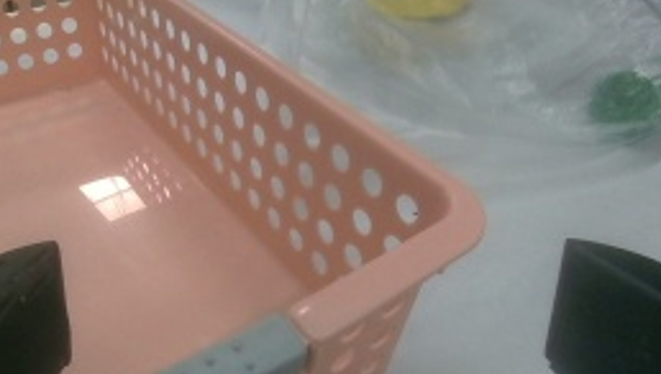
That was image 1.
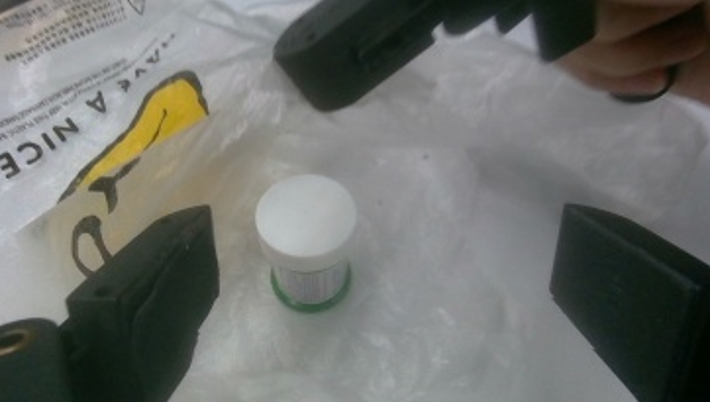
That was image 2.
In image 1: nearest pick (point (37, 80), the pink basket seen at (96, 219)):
The pink basket seen at (96, 219).
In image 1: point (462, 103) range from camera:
36.3 centimeters.
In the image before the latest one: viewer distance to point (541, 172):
31.5 centimeters.
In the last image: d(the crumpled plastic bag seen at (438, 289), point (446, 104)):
14.2 centimeters.
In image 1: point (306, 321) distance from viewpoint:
11.2 centimeters.
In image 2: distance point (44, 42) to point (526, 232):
30.8 centimeters.
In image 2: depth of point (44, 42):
25.3 centimeters.
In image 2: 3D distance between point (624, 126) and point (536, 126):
6.3 centimeters.
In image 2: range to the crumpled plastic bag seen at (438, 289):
21.3 centimeters.
